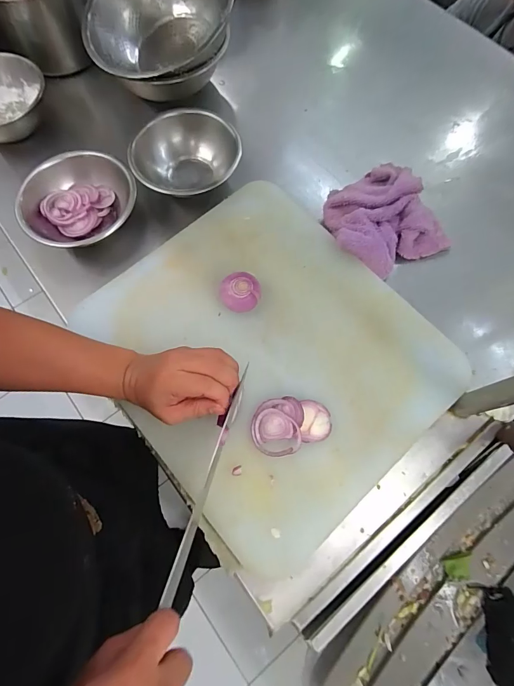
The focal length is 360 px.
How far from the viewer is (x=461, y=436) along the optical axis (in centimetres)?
43.1

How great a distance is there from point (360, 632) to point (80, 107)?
35.99 inches

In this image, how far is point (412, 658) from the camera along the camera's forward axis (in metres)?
0.443

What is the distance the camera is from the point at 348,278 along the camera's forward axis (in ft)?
1.535

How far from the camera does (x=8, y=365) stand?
33.0 centimetres

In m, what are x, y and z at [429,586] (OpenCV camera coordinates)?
(0.228, 0.321, 0.473)

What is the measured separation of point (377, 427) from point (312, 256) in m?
0.229

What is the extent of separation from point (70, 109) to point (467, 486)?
32.98 inches

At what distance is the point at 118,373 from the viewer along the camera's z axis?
370mm

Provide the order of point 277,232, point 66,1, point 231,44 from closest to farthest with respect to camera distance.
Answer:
point 277,232 < point 66,1 < point 231,44

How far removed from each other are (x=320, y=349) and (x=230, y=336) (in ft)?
0.365

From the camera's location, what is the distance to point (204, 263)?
1.536 feet

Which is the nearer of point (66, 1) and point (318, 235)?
point (318, 235)

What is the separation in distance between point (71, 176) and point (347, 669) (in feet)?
2.439

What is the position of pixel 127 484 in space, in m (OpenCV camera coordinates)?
(-0.189, 0.206, 0.522)

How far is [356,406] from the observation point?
0.408m

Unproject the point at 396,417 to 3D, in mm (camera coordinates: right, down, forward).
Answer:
(156, 84, 403)

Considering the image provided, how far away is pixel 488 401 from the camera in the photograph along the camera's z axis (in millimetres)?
372

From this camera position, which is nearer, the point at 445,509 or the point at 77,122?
the point at 445,509

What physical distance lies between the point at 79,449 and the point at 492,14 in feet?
4.487

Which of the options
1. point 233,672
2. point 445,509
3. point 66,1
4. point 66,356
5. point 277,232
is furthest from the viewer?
point 233,672

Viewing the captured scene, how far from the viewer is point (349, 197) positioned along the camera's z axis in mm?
505

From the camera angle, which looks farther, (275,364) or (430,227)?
(430,227)
